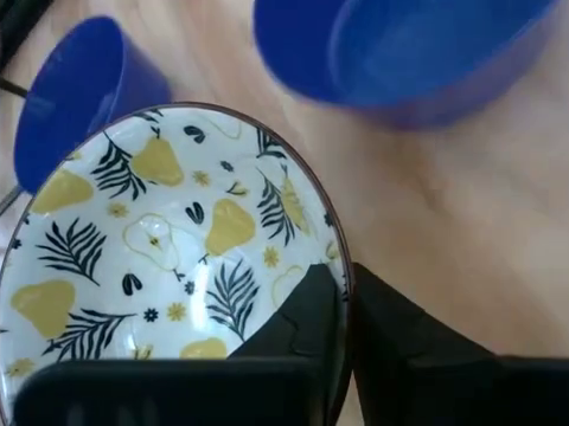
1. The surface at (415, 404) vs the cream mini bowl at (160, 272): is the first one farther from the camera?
no
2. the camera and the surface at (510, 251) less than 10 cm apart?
no
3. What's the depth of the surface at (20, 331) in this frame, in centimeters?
roughly 13.2 cm
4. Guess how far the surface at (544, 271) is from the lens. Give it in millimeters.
roughly 124 mm
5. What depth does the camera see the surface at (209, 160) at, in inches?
roughly 5.2 in
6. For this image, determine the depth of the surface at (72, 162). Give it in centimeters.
roughly 13.5 cm
